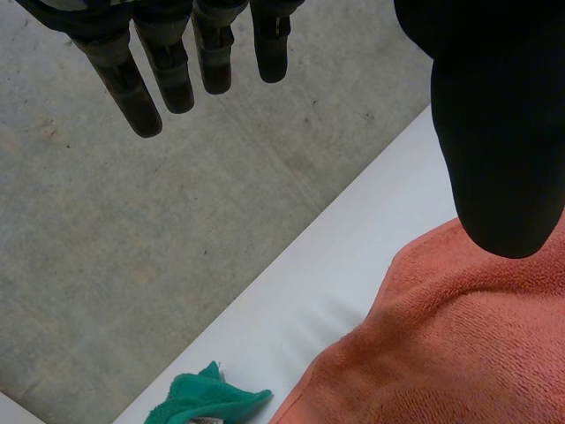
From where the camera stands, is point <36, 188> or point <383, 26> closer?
Pretty sure it's point <36, 188>.

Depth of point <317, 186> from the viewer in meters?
Maybe 0.680 m.

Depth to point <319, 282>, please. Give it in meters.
Depth: 0.465 m.

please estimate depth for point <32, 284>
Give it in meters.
Looks like 0.535 m.

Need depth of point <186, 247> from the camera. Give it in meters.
Maybe 0.607 m.

